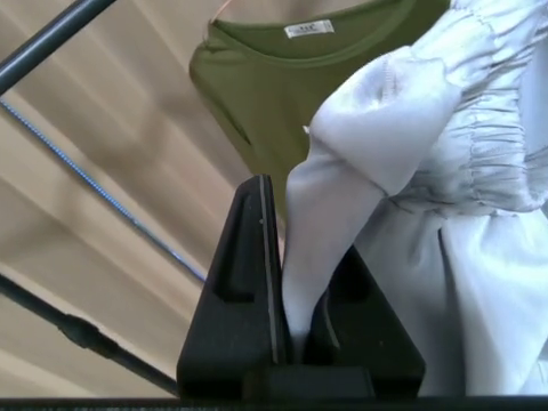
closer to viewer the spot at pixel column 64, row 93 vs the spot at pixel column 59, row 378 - the spot at pixel column 64, row 93
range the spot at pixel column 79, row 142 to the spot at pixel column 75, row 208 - 0.14 m
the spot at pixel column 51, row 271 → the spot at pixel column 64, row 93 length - 0.36 m
